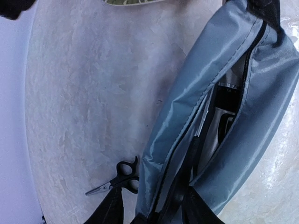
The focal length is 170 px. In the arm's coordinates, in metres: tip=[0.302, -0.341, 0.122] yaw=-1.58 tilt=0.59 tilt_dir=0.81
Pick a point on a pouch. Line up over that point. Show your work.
Pouch: at (187, 112)
Spot straight below the gripper: (168, 175)
Gap right in the picture ≈ 0.015 m
Gap up in the picture ≈ 0.049 m
Picture right, in the arm's axes = (cos(yaw), sin(yaw)) = (cos(-1.58), sin(-1.58)) = (-0.009, -1.000)
Picture up, in the arm's axes = (-sin(yaw), cos(yaw)) = (1.000, -0.009)
Move = gap right * picture right + gap up * picture up = 0.015 * (-0.009, -1.000) + 0.049 * (1.000, -0.009) = (0.049, -0.015) m
New position = tip + move = (0.302, -0.341) + (0.049, -0.015) = (0.351, -0.356) m
Distance to move = sqrt(0.049^2 + (-0.015)^2) = 0.051 m
Lined up to begin with (within 0.02 m)? 0.051 >= 0.02, so no
